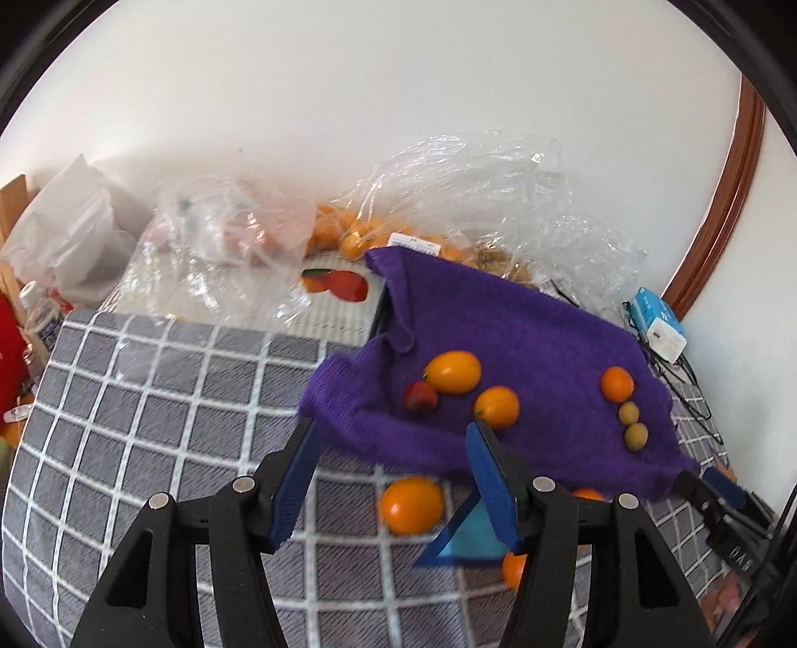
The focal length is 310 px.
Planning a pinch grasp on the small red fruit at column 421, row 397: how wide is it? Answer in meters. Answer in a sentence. The width across the small red fruit at column 421, row 397 works out to 0.023 m.
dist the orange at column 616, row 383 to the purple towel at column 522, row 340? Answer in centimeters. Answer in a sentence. The vector from the orange at column 616, row 383 to the purple towel at column 522, row 340 has a length of 11.4 cm.
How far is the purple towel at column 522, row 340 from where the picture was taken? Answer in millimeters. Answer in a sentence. Looking through the camera, the purple towel at column 522, row 340 is about 297 mm away.
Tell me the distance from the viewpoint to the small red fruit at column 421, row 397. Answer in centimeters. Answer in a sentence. In camera coordinates, the small red fruit at column 421, row 397 has a depth of 19.6 cm.
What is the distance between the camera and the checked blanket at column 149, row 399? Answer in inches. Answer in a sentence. The camera is separated from the checked blanket at column 149, row 399 by 6.3 in.
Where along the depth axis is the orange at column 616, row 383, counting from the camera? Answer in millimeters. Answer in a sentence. Measured from the camera, the orange at column 616, row 383 is 253 mm away.
